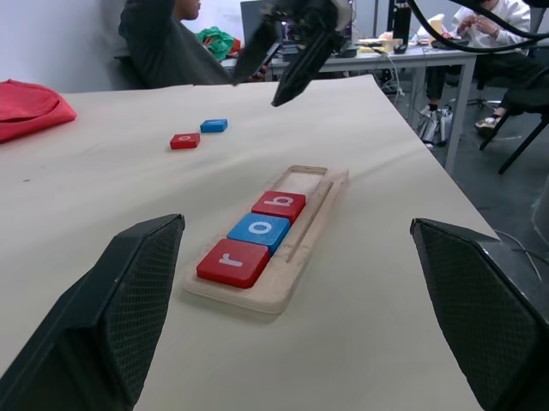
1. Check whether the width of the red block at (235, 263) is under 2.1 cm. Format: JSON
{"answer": false}
